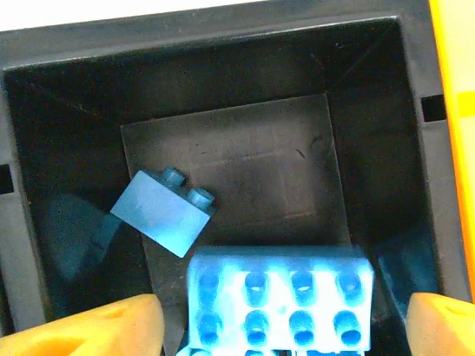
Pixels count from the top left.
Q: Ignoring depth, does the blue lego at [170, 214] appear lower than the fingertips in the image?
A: No.
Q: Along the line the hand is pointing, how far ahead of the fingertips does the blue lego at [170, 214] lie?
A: The forward offset of the blue lego at [170, 214] from the gripper's fingertips along the approach axis is 4.2 centimeters.
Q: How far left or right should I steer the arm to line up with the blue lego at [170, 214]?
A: The side-to-side move that centers the gripper on the blue lego at [170, 214] is 4.2 centimeters to the left.
